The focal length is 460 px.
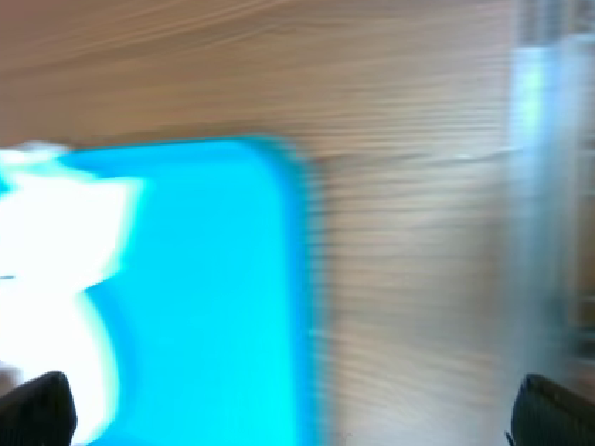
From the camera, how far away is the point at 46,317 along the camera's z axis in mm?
441

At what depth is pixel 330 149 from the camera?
11.76 inches

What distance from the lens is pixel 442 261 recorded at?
0.275 metres

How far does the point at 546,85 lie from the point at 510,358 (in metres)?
0.151

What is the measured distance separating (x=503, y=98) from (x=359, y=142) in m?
0.085

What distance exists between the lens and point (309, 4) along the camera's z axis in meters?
0.293

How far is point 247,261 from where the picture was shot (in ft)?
1.111

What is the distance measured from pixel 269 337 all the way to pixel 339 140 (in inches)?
5.96

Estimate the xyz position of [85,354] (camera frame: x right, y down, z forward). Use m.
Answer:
(-0.201, 0.125, 0.430)

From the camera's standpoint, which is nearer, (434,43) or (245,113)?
(434,43)

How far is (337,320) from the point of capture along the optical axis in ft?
1.025

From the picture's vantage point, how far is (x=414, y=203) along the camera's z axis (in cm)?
27.8

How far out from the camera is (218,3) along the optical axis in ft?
1.062

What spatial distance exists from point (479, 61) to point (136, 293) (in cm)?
31.7

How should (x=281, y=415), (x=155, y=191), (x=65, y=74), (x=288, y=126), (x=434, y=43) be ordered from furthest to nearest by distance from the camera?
(x=65, y=74)
(x=155, y=191)
(x=281, y=415)
(x=288, y=126)
(x=434, y=43)

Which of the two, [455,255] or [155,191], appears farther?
[155,191]

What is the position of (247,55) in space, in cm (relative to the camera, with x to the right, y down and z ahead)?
(-3.5, -11.6, 31.9)

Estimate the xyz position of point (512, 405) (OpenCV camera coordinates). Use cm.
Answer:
(12.5, 10.7, 26.6)

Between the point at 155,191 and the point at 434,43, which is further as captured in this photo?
the point at 155,191

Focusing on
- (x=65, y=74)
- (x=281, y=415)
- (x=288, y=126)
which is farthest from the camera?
(x=65, y=74)

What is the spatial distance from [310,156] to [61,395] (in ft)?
0.775

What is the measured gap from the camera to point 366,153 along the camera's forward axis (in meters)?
0.288

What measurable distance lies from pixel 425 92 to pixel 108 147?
0.269 meters
